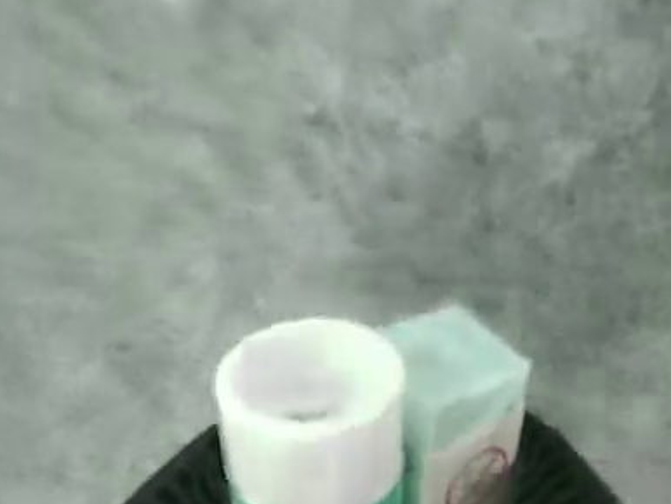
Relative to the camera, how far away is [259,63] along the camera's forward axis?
4.49 inches

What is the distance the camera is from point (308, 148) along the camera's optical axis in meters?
0.119

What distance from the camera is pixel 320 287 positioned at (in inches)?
5.07

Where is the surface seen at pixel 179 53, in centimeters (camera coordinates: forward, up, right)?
(11.5, 2.8, -2.1)

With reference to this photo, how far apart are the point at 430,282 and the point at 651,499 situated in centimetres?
6.1

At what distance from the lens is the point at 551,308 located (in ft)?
0.411

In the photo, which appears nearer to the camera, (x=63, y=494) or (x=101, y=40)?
(x=101, y=40)

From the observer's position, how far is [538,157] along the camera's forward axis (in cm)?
11.5

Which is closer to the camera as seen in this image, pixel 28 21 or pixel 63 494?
pixel 28 21

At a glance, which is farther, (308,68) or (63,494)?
(63,494)

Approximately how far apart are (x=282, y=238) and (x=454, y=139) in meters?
0.031

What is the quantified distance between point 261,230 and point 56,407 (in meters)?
0.052

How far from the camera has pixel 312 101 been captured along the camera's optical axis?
0.379 feet

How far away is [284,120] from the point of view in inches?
4.62

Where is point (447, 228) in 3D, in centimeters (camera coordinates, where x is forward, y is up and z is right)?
(12.2, 0.4, 1.7)

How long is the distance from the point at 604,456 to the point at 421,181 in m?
0.062

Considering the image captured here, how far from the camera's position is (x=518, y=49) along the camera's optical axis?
108 mm

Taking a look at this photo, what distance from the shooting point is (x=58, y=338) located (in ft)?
0.454

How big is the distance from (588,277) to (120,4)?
0.079 meters

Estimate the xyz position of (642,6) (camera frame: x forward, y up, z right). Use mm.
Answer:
(104, 33, 41)
